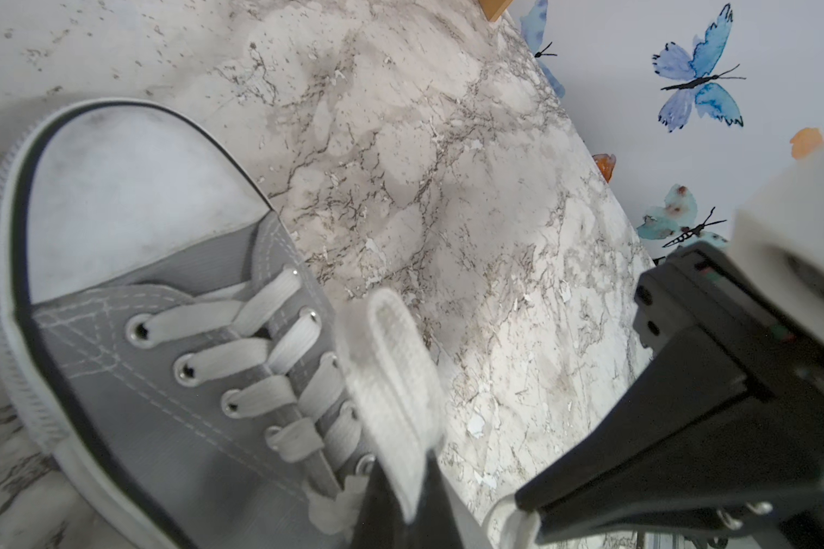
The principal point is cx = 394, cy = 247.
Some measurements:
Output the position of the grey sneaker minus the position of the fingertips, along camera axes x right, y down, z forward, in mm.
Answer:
-66, -35, 7
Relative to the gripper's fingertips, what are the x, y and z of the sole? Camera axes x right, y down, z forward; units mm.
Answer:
-94, -16, -2
